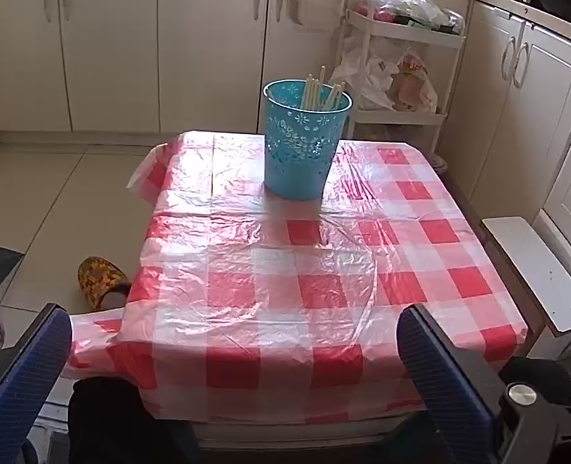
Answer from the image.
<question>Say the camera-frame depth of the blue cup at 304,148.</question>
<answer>Roughly 57.2 centimetres</answer>
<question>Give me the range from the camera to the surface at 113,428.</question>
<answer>Roughly 37.6 centimetres</answer>
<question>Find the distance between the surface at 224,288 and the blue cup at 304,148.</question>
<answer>Roughly 23.4 centimetres</answer>
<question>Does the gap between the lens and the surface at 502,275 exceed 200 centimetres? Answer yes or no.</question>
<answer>No</answer>
